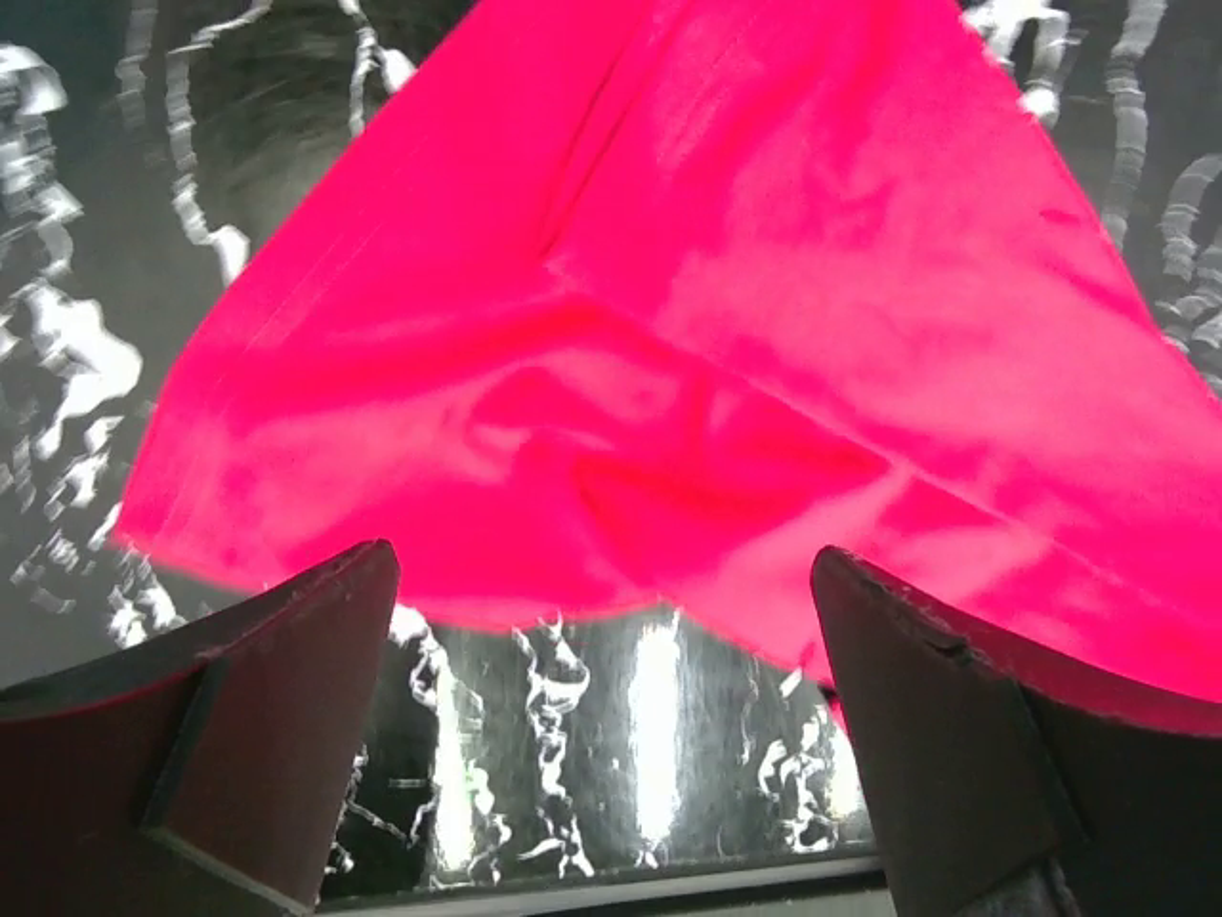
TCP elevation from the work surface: 119 millimetres.
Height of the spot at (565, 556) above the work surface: 16 millimetres.
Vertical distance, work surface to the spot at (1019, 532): 16 millimetres.
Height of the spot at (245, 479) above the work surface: 0 millimetres.
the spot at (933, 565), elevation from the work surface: 21 millimetres.
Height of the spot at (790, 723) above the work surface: 0 millimetres.
